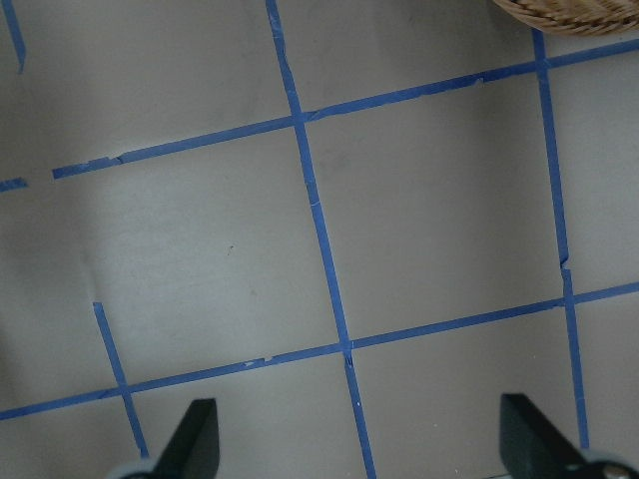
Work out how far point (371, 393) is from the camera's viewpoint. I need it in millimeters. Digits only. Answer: 502
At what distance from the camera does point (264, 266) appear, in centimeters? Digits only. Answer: 47.5
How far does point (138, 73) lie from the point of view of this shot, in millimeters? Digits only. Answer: 440
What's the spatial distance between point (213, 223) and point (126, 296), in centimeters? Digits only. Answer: 12.2
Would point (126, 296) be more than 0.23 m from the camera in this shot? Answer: yes
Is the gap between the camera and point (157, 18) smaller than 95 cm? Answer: yes
